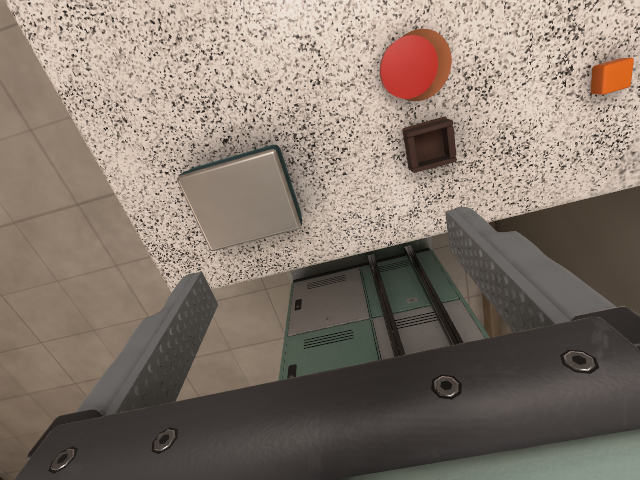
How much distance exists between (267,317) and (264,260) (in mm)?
1211

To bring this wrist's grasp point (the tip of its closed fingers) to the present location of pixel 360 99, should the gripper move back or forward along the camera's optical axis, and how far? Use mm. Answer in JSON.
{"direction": "forward", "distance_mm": 228}

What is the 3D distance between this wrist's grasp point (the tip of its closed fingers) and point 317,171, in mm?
281

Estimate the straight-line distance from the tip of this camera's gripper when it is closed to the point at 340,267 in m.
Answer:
1.166

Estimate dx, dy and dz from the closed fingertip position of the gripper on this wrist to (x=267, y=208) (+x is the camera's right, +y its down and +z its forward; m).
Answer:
(-0.064, -0.046, 0.240)

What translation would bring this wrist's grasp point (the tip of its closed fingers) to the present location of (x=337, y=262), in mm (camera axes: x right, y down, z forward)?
(66, 78, 1149)

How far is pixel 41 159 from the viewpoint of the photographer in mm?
1284

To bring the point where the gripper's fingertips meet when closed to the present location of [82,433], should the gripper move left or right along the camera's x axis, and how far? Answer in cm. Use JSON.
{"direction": "left", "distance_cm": 5.0}

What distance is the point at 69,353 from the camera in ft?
5.636

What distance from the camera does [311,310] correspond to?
3.642 ft

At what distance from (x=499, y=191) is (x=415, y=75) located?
0.611 feet

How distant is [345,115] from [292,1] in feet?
0.405

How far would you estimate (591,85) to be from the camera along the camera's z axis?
37.2cm

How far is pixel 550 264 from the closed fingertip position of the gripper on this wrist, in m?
0.086

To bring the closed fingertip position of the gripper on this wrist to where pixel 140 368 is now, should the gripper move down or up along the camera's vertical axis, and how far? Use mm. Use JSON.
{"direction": "down", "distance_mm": 30}

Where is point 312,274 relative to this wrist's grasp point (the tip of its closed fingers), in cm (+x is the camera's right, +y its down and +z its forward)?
(-3.2, 12.7, 117.3)

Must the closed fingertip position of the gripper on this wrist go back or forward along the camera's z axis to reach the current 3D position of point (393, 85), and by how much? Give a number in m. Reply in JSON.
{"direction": "forward", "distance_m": 0.208}

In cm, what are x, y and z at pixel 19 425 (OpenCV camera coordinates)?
(-176.5, 108.9, 196.3)

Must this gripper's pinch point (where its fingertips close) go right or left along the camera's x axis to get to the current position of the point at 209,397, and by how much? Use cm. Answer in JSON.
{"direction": "left", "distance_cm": 2.4}

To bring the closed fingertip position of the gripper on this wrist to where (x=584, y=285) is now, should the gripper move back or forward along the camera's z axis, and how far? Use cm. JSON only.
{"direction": "back", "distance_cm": 6.9}
